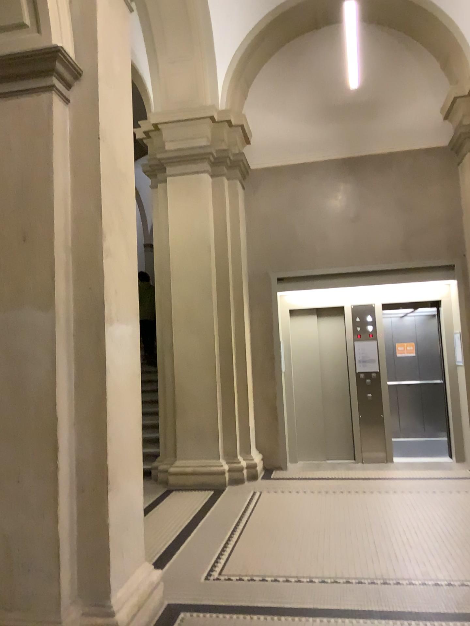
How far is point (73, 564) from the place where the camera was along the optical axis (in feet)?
8.98

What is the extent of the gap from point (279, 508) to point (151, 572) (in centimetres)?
191

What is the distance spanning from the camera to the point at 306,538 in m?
4.24

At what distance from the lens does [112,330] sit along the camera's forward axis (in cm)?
300

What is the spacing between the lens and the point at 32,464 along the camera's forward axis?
2670 millimetres

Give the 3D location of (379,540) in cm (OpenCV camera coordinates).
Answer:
(115, 185, 411)

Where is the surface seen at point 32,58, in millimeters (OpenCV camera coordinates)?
(-1105, -1354, 2840)

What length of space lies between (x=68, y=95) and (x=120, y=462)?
2.09 m

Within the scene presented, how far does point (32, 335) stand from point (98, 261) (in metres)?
0.53

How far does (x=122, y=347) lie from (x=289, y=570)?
78.6 inches

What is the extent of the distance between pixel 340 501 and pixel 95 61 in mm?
4255

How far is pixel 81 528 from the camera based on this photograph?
2.77 meters

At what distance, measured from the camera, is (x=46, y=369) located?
8.85 ft

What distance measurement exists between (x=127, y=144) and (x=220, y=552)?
3.09 metres

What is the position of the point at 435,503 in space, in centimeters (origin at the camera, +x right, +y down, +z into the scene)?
(182, 178, 468)

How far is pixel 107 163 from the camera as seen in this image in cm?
307

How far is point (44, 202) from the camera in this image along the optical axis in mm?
2820

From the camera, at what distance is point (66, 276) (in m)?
2.79
